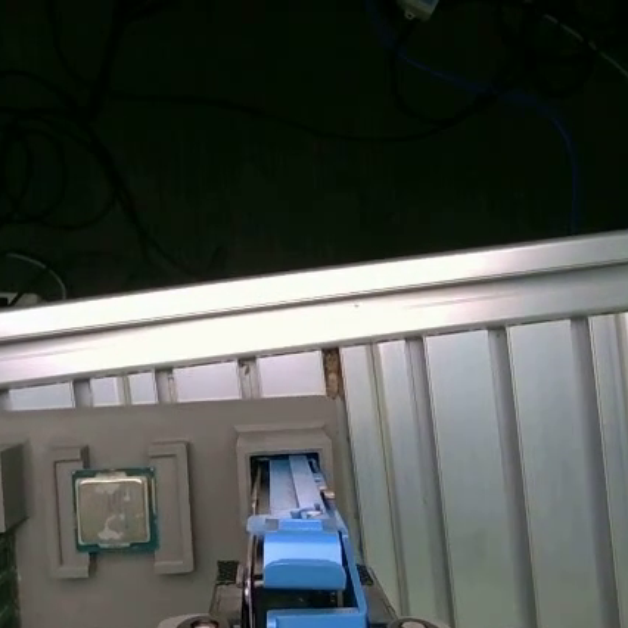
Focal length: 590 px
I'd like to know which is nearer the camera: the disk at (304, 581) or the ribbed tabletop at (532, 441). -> disk
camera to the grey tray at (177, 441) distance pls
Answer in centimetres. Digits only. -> 27.1
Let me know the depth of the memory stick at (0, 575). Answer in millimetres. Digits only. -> 257
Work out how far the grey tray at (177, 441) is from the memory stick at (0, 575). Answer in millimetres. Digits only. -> 97
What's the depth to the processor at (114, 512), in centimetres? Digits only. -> 26.0
